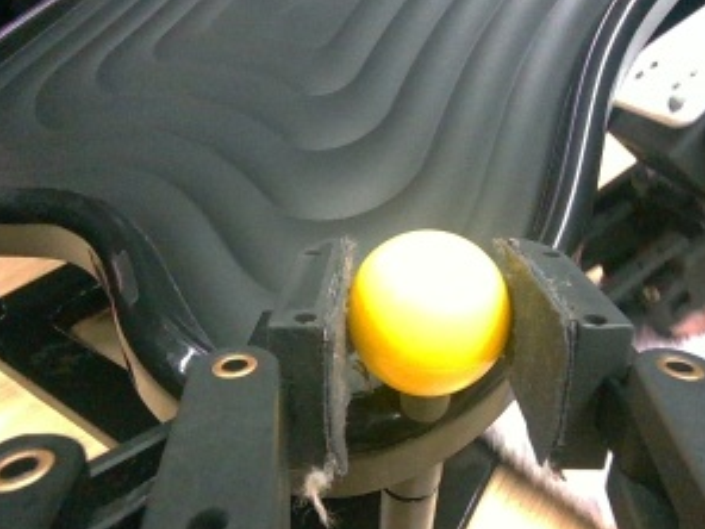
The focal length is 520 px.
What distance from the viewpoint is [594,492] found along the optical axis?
0.205 meters

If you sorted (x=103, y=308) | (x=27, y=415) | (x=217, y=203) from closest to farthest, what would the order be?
(x=217, y=203)
(x=27, y=415)
(x=103, y=308)

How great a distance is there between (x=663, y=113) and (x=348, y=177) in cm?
11.9

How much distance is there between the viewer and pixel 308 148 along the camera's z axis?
0.615 feet

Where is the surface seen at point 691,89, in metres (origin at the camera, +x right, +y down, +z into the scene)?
(0.123, -0.064, 0.181)

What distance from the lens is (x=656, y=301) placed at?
198 mm

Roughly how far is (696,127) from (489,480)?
0.159 metres

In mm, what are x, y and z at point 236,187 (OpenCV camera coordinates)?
(-40, -27, 182)

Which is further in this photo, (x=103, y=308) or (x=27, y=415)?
(x=103, y=308)

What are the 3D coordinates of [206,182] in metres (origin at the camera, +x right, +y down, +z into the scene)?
(-0.051, -0.029, 0.186)

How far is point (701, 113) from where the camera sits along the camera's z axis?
185 mm

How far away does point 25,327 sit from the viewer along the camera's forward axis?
280 mm

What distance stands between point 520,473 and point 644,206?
0.128 m

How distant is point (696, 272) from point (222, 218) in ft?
0.585

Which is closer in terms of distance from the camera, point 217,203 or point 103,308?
point 217,203

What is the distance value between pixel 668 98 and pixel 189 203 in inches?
6.99

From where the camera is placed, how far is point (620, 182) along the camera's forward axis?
0.235 m

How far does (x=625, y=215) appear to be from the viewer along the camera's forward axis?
228 mm

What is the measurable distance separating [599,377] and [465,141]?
0.406ft

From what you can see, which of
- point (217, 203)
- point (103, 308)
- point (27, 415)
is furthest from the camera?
point (103, 308)

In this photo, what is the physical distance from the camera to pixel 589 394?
0.070 m

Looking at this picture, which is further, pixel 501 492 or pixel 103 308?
pixel 103 308

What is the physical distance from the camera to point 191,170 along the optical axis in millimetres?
190
